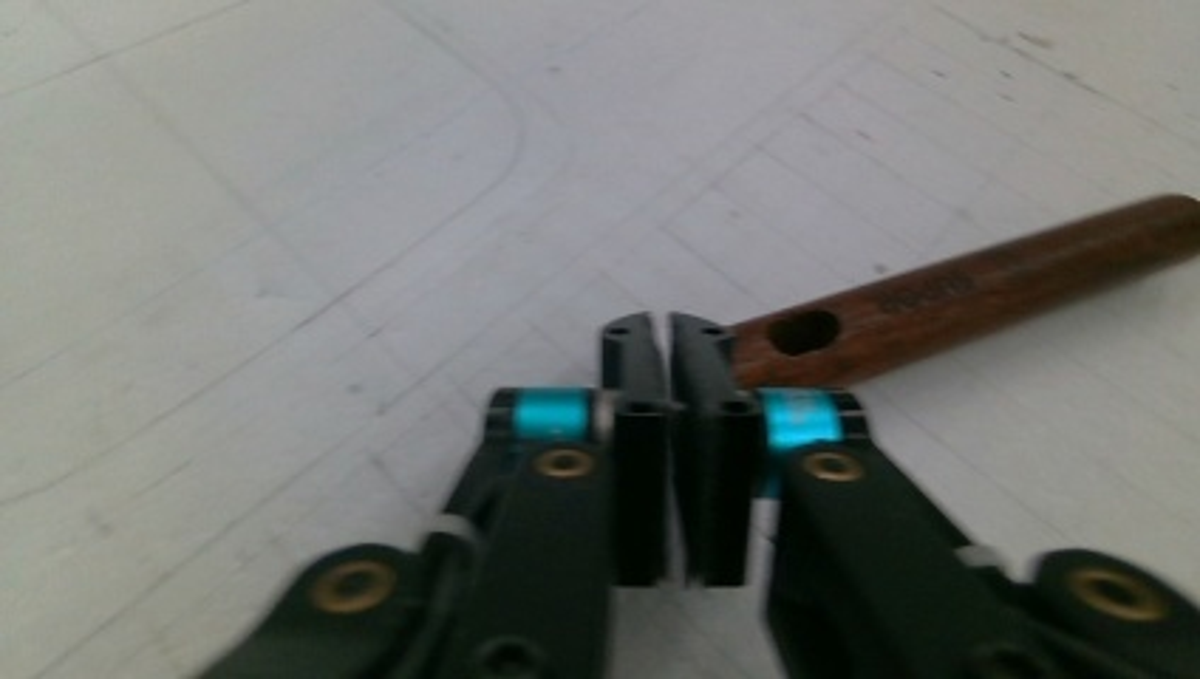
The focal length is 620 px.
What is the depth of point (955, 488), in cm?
11.2
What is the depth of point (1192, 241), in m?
0.13
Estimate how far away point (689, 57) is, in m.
0.17
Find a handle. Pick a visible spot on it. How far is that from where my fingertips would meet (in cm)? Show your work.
Where the fingertips would meet: pixel (656, 373), depth: about 11.2 cm
Handle: pixel (975, 292), depth: about 11.6 cm
Ahead = object depth - fingertip depth = 11.6 - 11.2 = 0.4 cm
Right of the fingertips: about 6.1 cm
Down from the fingertips: about -1.5 cm
Distance = sqrt(ahead^2 + right^2 + down^2) = sqrt(0.4^2 + 6.1^2 + (-1.5)^2) = 6.3 cm
